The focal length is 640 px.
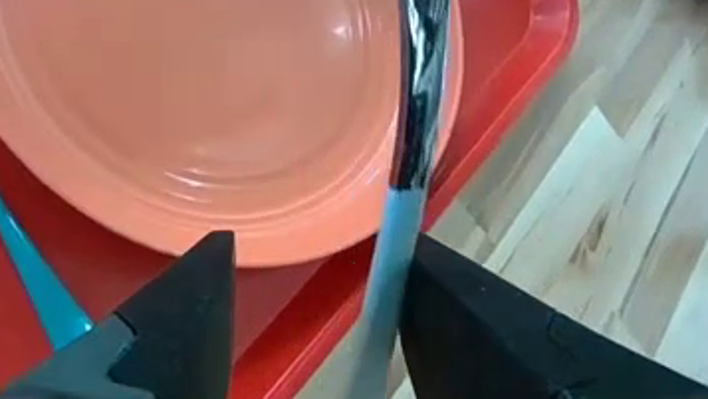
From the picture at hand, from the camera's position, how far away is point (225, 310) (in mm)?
89

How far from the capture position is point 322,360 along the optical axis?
287mm

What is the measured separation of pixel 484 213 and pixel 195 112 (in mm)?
180

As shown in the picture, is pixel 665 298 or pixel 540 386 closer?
pixel 540 386

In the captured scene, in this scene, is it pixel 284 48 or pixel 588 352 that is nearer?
pixel 588 352

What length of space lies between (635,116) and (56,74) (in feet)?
1.28

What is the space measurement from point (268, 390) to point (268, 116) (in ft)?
0.40

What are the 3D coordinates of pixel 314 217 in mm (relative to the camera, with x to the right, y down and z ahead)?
(-19, 7, 283)

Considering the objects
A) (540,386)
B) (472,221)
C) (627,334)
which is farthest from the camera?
(627,334)

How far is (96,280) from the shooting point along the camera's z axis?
0.821 ft

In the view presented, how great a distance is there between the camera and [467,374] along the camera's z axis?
0.08 metres

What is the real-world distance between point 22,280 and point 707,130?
0.49m

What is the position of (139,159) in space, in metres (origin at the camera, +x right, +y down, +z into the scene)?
(-0.091, -0.017, 0.262)

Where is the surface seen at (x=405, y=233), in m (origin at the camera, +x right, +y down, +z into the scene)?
(0.007, 0.005, 0.097)

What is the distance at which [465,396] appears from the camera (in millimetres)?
83

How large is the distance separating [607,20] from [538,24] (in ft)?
0.30

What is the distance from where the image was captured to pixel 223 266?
8.9 centimetres

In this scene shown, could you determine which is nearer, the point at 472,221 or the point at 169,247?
the point at 169,247

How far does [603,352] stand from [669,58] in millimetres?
508

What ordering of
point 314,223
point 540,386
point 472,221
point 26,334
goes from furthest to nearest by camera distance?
point 472,221 → point 314,223 → point 26,334 → point 540,386

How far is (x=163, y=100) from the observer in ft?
0.90

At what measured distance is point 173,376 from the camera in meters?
0.06

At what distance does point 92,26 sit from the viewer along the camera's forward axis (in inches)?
10.25
